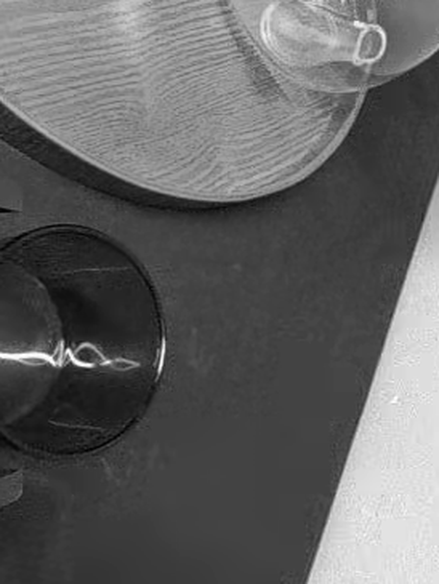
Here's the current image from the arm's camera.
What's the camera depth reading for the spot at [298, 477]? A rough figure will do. 0.34 m or so.
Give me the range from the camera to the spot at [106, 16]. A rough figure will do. Around 0.26 m.
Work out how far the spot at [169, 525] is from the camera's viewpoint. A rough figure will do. 0.27 m or so.
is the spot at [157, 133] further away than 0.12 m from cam Yes
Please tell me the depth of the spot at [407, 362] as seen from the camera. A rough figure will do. Roughly 0.40 m from the viewpoint.
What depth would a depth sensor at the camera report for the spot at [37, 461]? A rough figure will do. I'd estimate 0.23 m.
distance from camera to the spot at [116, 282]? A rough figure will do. That's 0.21 m.
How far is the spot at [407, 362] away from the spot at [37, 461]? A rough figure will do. My estimate is 0.26 m.
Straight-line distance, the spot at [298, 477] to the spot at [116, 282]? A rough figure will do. Roughly 0.19 m.
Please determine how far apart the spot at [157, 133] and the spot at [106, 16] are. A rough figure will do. Estimated: 0.05 m.
